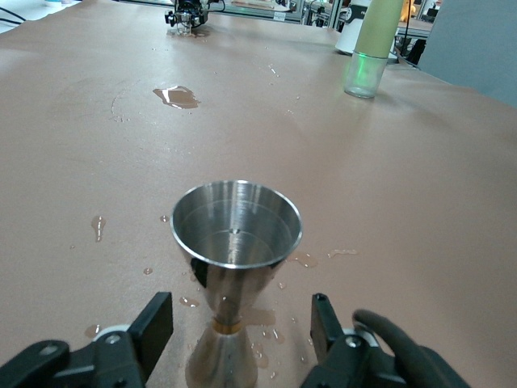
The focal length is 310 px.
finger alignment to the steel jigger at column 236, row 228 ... 0.1 centimeters left and 5.1 centimeters up
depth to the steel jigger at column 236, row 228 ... 13.9 centimeters
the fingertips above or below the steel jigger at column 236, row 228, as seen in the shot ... below
